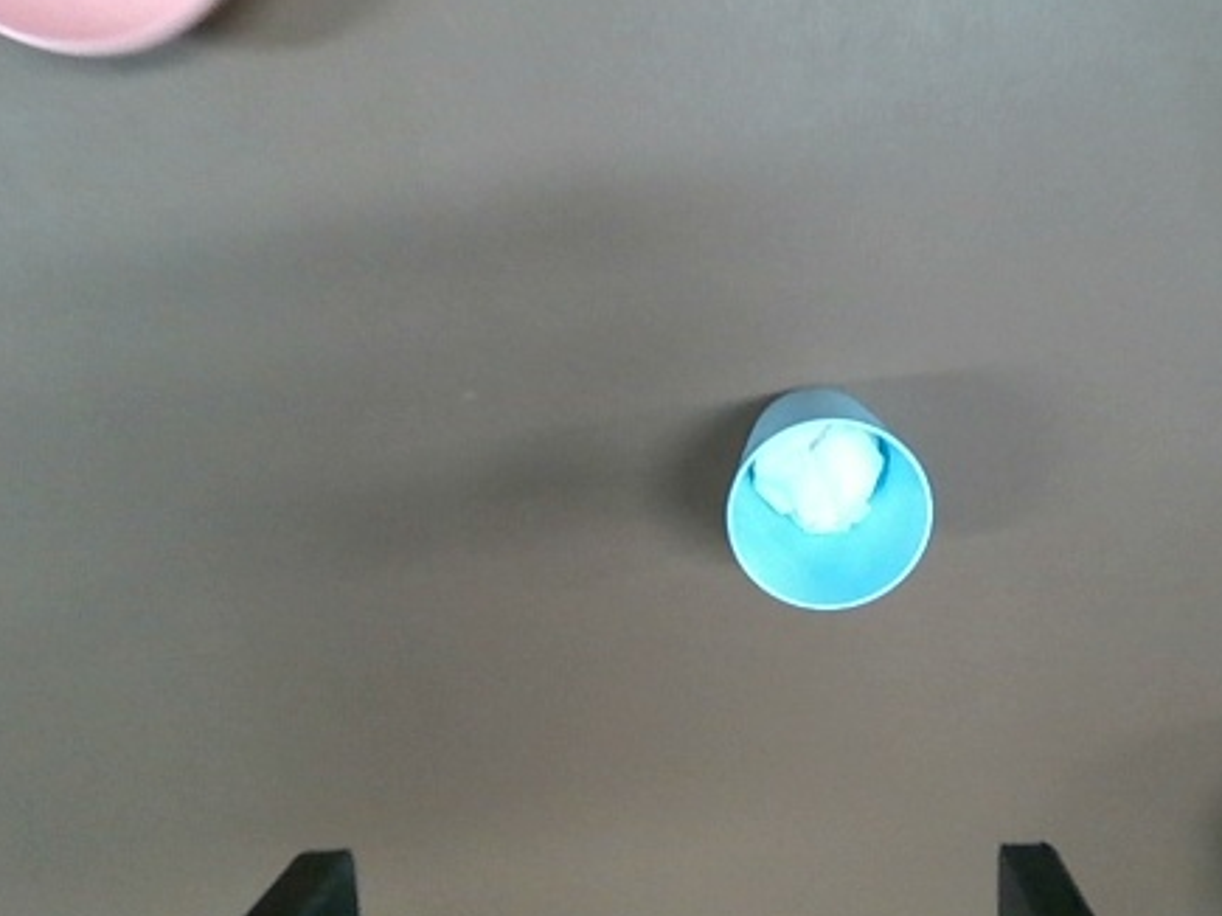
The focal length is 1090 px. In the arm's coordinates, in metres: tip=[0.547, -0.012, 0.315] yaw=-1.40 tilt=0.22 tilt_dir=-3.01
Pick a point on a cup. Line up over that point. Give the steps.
Cup: at (818, 571)
Going straight down, the gripper lands at: (726, 361)
Offset right in the picture ≈ 0.037 m
Offset up in the picture ≈ -0.075 m
Picture right, in the arm's axes = (cos(yaw), sin(yaw)) = (cos(-1.40), sin(-1.40)) = (0.170, -0.985)
Picture up, in the arm's axes = (-sin(yaw), cos(yaw)) = (0.985, 0.170)
Move = offset right * picture right + offset up * picture up = 0.037 * (0.170, -0.985) + (-0.075) * (0.985, 0.170) = (-0.068, -0.049) m
New position = tip + move = (0.547, -0.012) + (-0.068, -0.049) = (0.479, -0.061) m
Distance to move = sqrt((-0.068)^2 + (-0.049)^2) = 0.084 m
Lined up before the move (within 0.02 m)? 0.084 >= 0.02, so no
